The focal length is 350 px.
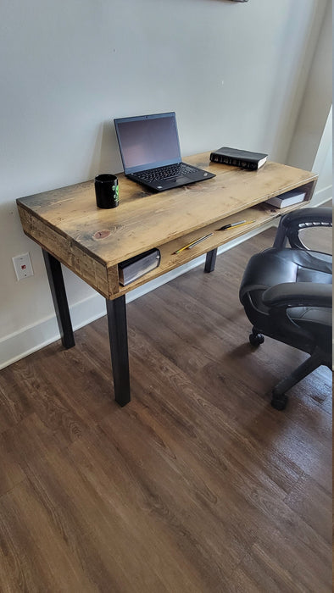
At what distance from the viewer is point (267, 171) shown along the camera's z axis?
5.23 ft

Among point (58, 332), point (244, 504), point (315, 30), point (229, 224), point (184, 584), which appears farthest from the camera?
point (315, 30)

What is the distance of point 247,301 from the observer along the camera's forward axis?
127 centimetres

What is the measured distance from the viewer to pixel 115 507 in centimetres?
109

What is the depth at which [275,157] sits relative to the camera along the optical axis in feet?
7.98

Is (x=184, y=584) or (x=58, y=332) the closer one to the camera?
(x=184, y=584)

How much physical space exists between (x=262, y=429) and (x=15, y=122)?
1.38 m

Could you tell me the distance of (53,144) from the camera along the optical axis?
1.24m

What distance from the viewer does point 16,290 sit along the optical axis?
1409mm

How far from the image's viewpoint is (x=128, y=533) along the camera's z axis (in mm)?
1034

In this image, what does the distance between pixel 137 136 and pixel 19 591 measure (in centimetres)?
153

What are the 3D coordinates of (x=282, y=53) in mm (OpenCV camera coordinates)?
(650, -1364, 1947)

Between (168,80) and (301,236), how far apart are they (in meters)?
1.66

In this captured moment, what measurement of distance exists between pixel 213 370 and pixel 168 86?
1.26 meters

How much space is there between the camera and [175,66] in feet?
4.83

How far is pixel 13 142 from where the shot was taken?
1138 mm

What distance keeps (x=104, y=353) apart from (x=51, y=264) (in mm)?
502

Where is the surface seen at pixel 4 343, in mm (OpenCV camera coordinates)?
(-688, 200, 1471)

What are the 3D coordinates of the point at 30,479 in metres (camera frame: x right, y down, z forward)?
(-0.45, 0.61, 1.15)

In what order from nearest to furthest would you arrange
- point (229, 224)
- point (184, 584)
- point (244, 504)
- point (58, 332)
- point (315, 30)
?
point (184, 584), point (244, 504), point (229, 224), point (58, 332), point (315, 30)

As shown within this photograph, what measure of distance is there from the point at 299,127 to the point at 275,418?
2.02m

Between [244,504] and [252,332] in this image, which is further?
[252,332]
